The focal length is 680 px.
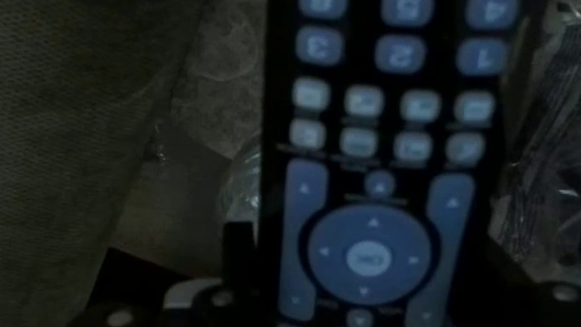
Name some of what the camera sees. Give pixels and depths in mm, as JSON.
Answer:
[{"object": "remote", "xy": [402, 7], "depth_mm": 115}]

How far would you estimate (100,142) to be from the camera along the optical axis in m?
0.354

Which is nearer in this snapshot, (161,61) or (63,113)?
(63,113)

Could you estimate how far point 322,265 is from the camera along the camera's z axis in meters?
0.141

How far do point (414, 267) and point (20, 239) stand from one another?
0.897 feet

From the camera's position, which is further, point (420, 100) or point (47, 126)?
point (47, 126)

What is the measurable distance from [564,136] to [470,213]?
27.5cm

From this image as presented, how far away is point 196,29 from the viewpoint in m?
0.404

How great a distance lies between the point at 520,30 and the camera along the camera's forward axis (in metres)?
0.118

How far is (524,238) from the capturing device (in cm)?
41.1

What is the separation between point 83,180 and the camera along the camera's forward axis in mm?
359

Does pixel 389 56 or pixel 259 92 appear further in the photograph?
pixel 259 92

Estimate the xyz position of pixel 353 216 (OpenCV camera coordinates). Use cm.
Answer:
(1.2, 1.0, 13.5)

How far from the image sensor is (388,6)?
0.115 m

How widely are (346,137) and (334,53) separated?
0.054ft

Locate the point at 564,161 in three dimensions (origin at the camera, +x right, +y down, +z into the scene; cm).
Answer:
(15.1, -0.1, 39.1)

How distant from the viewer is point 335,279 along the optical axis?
0.142 metres

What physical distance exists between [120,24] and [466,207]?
22.8cm
